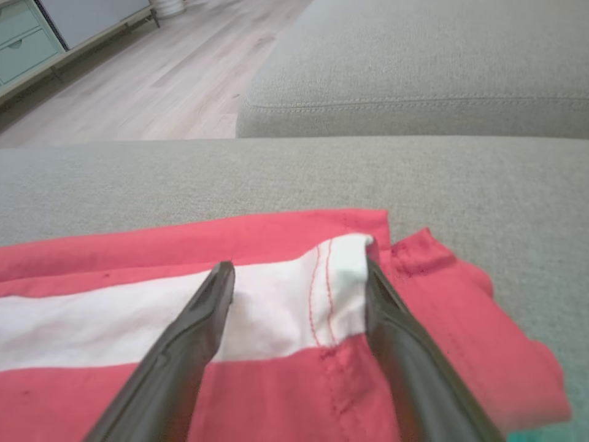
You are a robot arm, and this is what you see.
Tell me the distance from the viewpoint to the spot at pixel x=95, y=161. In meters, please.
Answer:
0.28 meters
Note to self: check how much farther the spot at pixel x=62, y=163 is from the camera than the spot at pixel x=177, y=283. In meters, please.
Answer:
0.18 meters
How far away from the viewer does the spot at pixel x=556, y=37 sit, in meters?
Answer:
0.33 meters
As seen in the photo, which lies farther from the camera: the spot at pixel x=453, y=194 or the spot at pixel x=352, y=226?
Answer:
The spot at pixel x=453, y=194
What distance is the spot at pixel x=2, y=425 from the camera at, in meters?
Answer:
0.08 meters
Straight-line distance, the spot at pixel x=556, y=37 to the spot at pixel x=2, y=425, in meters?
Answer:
0.52 meters
